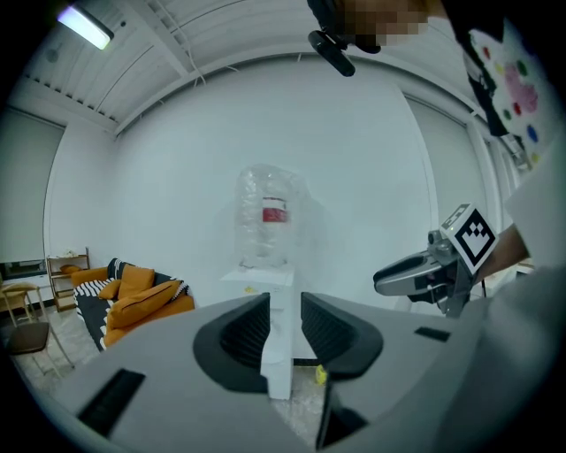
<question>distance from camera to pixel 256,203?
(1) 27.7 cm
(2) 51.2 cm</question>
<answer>2</answer>
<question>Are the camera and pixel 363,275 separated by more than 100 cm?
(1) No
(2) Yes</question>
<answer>1</answer>
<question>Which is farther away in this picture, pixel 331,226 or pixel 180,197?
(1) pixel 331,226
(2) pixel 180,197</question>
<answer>2</answer>
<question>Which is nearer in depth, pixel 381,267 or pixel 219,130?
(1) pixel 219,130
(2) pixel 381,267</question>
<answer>2</answer>
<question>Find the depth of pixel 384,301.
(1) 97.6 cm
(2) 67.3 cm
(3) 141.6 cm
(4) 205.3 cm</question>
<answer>2</answer>
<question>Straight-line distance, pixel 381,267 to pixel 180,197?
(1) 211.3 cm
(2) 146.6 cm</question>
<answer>2</answer>
